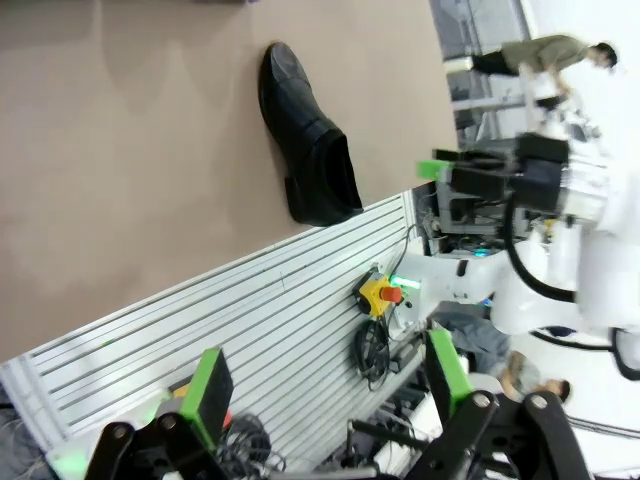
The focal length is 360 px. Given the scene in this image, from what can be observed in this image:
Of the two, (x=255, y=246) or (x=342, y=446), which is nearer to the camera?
(x=255, y=246)

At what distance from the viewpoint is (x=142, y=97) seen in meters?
0.353

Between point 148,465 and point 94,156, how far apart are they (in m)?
0.337

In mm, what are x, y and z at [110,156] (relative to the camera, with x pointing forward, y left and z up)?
(334, 225, 95)

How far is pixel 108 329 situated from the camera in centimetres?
46.2

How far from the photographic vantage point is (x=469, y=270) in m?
0.844

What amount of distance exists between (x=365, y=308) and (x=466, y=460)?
2.689ft

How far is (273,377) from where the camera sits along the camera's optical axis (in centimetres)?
69.7

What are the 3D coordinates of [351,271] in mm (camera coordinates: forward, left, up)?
(858, -70, -61)

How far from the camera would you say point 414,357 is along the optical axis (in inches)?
42.34

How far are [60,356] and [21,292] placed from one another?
0.620ft

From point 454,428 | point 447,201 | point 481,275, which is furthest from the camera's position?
point 447,201

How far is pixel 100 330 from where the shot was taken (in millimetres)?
452

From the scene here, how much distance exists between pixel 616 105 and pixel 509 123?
1314 mm

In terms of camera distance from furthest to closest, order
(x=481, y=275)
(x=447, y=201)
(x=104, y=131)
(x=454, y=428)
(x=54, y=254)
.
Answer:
(x=447, y=201) → (x=481, y=275) → (x=104, y=131) → (x=54, y=254) → (x=454, y=428)

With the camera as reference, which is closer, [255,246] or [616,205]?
[616,205]

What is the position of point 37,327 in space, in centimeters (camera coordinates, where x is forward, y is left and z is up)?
(28.1, 28.7, -8.2)

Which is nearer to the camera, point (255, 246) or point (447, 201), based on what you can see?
point (255, 246)

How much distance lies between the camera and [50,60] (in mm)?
265

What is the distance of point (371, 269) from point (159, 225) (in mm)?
618

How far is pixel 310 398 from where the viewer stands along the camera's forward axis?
30.67 inches

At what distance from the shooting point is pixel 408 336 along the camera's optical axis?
1056 mm

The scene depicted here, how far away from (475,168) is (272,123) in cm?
27.2
